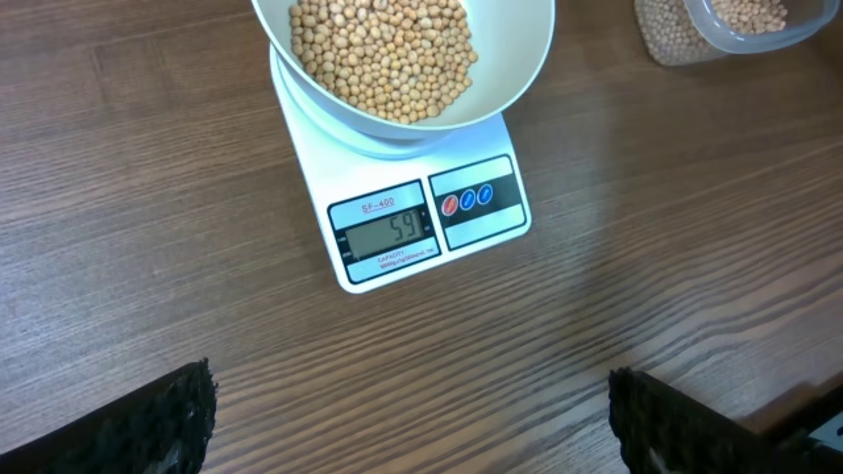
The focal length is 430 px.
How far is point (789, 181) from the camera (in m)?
0.43
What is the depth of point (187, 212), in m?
0.27
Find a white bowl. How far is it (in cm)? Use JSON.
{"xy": [510, 24], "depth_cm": 27.1}
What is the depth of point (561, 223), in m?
0.35
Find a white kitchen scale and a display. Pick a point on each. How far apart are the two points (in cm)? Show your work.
White kitchen scale: at (414, 211), depth ≈ 29.5 cm
Display: at (393, 231), depth ≈ 29.2 cm
Gap in the image plane ≈ 2.0 cm
Depth gap = 29.5 − 29.2 = 0.3 cm
Straight-line distance = √(gap in the image plane² + depth gap²) = √(2.0² + 0.3²) = 2.0 cm
